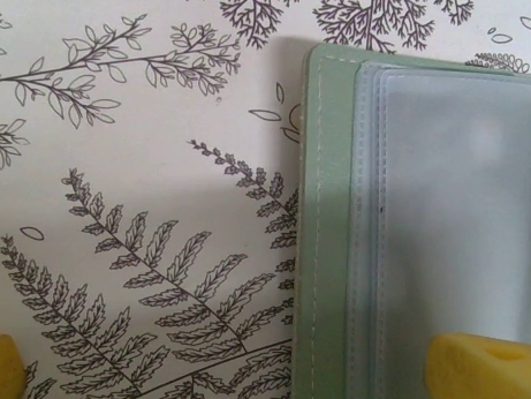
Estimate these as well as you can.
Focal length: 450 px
1. What is the distance that the fingertips are from the card holder at (461, 239)? Use a full sentence.
From the end effector fingertips to the card holder at (461, 239) it is 5.9 centimeters.
